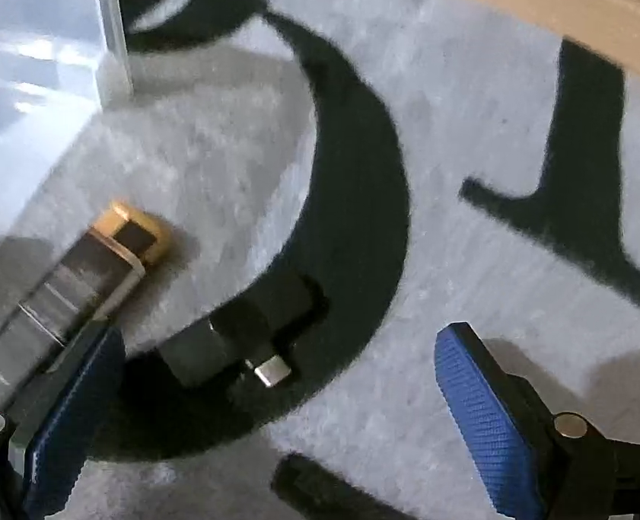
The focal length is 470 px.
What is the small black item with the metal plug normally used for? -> Connecting electronic devices
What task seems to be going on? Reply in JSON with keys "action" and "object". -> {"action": "pick up", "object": "small black adapter"}
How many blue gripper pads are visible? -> There are two blue gripper pads.
What depth does the camera see the point at (395,172) at (inches)? Round it. Digits only. -> 6
Which is the more faraway one, the point at (292,403) or the point at (511,304)? -> point at (511,304)
Depth estimate for the small black adapter seen at (237,338), please. In inches, please. Round it. Digits only. -> 5
Guess how far the point at (497,476) is from the lens. In inches, please. Round it. Digits only. -> 3
